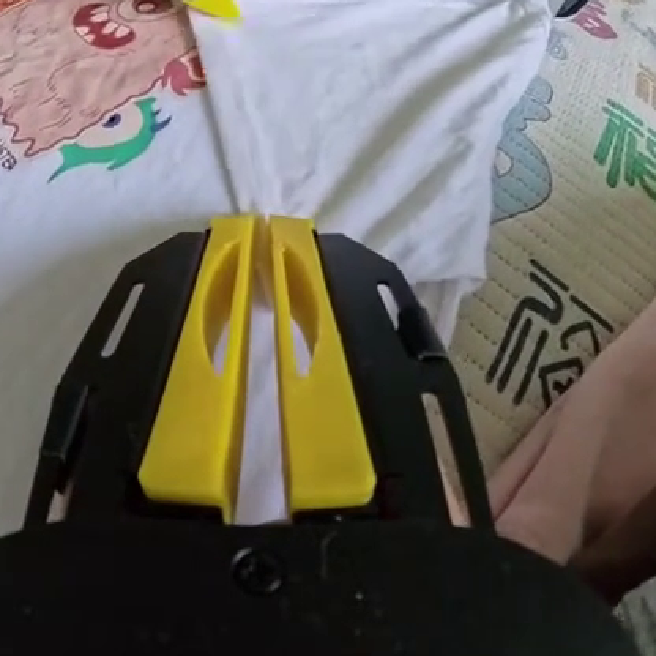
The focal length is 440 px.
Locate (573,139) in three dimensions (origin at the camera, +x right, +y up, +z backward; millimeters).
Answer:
(184, 127, -280)

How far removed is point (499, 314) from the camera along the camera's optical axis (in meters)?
0.217

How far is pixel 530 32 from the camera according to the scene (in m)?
0.288

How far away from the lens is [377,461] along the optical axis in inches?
2.74

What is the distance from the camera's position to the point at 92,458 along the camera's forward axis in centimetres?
6.3

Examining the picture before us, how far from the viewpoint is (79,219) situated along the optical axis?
0.569ft

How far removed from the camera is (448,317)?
204mm

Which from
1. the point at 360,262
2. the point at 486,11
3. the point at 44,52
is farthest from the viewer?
the point at 486,11

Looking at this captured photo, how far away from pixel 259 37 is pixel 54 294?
0.194m

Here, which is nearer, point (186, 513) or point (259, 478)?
point (186, 513)

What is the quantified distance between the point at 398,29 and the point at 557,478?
279 mm

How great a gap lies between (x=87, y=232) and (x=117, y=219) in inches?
0.58

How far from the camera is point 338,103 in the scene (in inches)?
8.75

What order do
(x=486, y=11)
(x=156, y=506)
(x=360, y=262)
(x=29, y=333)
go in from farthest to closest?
(x=486, y=11), (x=29, y=333), (x=360, y=262), (x=156, y=506)

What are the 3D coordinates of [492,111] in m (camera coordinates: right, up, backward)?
(0.106, 0.128, -0.245)

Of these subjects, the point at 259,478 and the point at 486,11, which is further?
the point at 486,11

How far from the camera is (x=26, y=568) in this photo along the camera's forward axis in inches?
1.79

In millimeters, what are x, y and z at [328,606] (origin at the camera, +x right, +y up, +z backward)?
(1, -34, -49)

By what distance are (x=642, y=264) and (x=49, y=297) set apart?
334mm

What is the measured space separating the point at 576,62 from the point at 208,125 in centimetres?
34.5

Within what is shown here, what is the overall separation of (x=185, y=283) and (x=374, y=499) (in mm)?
57

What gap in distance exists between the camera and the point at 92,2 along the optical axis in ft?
0.718

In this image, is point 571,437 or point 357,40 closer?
point 571,437
